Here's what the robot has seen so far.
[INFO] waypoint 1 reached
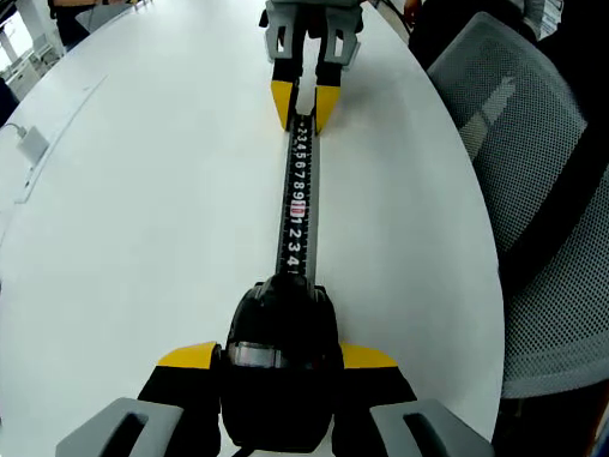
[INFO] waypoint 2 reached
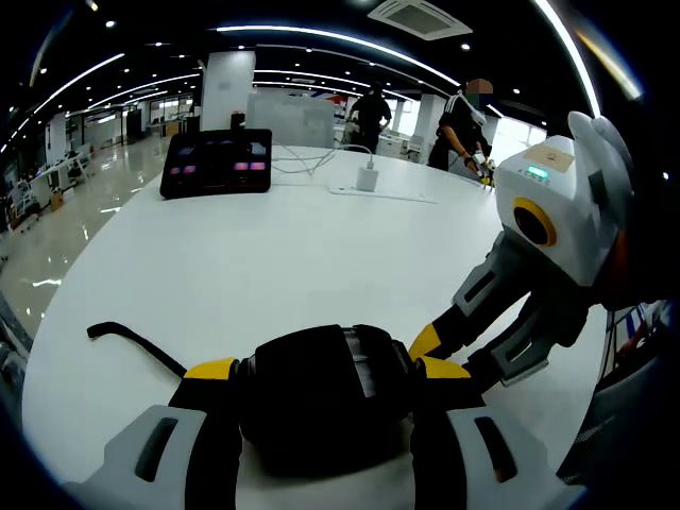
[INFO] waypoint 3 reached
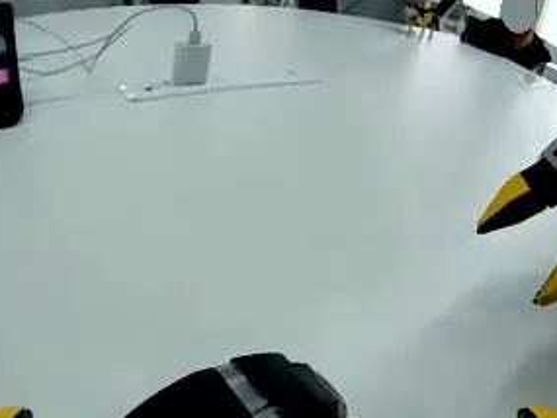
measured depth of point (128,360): 20 centimeters
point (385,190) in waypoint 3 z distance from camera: 40 centimeters
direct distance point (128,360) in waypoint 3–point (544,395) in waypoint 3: 27 centimeters
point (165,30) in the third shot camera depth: 78 centimeters
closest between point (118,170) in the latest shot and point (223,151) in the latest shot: Point (118,170) in the latest shot
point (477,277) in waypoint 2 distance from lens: 13 centimeters
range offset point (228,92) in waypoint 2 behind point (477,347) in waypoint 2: 312 centimeters
